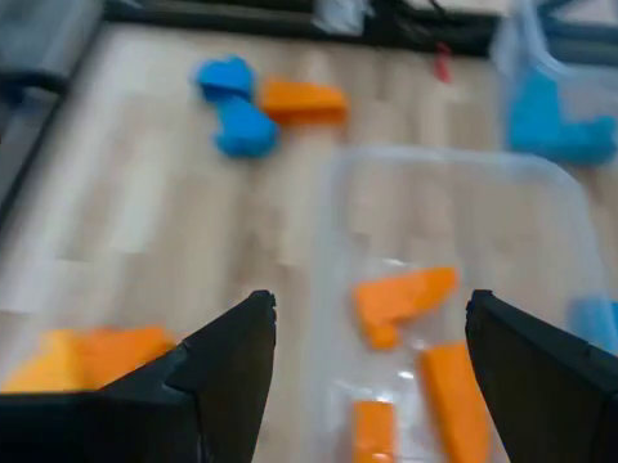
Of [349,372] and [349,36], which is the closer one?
[349,372]

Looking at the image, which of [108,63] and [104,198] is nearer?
[104,198]

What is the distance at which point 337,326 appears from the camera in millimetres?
388

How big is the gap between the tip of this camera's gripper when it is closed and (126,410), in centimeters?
7.5

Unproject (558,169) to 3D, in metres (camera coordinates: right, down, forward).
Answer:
(0.292, -0.073, 0.469)

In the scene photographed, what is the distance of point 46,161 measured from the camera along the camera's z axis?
471 mm

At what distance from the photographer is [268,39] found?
0.56 metres

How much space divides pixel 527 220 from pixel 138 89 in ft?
1.58

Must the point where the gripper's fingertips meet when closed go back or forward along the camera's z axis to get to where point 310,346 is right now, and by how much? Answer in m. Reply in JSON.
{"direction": "forward", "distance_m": 0.271}

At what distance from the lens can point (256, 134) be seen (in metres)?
0.45

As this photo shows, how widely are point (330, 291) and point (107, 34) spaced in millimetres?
456

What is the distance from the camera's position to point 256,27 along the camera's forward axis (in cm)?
55.8

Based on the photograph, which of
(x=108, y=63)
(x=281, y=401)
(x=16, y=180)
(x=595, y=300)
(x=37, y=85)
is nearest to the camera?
(x=281, y=401)

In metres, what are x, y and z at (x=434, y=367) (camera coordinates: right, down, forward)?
(0.104, 0.113, 0.338)

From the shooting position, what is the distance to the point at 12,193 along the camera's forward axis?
1.453 ft

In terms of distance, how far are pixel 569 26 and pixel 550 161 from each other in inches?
8.58

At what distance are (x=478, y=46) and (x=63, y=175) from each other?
0.53 metres

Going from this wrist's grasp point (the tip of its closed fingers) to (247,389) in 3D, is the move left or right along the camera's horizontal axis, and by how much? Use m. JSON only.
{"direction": "left", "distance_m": 0.028}

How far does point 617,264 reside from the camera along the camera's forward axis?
415 mm

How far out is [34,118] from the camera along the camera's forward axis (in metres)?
0.48

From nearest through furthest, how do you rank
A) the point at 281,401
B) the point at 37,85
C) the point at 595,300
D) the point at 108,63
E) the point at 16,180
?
the point at 281,401
the point at 595,300
the point at 16,180
the point at 37,85
the point at 108,63

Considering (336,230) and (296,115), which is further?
(296,115)

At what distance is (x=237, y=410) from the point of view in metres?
0.07

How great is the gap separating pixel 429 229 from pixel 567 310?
15.6cm

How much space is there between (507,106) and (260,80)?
30.5cm

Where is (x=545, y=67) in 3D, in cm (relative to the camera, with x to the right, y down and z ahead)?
(21.2, -14.7, 36.0)

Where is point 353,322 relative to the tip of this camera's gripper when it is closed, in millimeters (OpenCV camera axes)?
(25, 65, 281)
